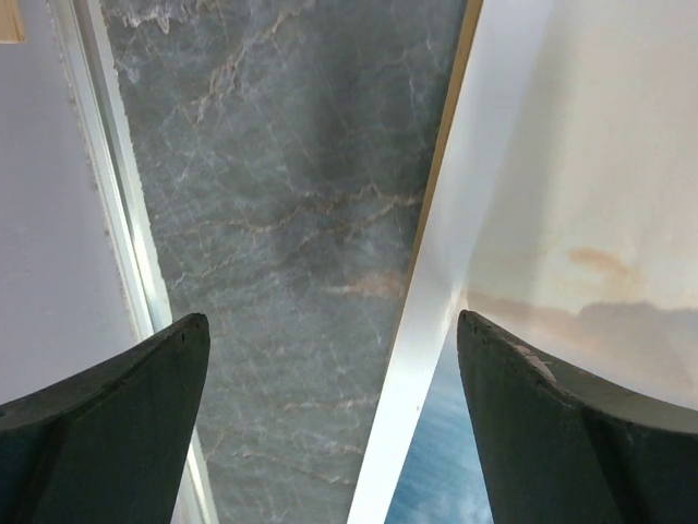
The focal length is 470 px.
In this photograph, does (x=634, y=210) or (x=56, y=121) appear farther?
(x=56, y=121)

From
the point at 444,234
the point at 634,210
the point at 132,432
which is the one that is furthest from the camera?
the point at 444,234

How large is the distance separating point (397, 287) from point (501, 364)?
0.066 metres

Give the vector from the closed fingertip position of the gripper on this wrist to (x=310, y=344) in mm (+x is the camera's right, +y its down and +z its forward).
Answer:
(-10, 15, 47)

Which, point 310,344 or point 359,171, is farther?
point 310,344

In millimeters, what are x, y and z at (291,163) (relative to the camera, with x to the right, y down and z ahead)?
(-20, -35, 168)

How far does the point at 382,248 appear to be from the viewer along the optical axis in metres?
0.167

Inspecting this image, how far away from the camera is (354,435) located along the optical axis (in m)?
0.206

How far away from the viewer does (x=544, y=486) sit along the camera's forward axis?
0.288 ft

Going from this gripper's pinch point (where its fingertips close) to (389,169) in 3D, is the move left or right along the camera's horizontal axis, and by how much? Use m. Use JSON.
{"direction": "right", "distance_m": 0.019}

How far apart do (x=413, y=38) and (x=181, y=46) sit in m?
0.084

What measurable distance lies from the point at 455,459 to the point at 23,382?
0.224 meters

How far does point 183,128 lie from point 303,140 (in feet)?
0.168

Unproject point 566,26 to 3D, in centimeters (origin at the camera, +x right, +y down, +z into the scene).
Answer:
(5.6, -6.1, 12.3)

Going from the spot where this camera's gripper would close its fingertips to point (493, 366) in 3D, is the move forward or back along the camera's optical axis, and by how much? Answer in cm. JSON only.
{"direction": "back", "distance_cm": 3.5}

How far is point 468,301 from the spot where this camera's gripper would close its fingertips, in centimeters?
4.8

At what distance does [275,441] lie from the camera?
228 mm

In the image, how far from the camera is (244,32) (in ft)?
0.510

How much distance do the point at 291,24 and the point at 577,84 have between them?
8.7 centimetres

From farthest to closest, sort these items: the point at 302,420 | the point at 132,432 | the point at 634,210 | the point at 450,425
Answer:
the point at 302,420
the point at 450,425
the point at 634,210
the point at 132,432

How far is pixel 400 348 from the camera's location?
17.8 cm

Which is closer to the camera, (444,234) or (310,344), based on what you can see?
(444,234)

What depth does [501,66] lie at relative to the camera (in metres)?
0.132

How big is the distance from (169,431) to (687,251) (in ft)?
0.474

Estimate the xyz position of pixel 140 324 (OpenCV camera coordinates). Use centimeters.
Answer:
(-13.4, 4.0, 29.9)

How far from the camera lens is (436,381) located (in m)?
0.177

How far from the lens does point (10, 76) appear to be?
0.221m
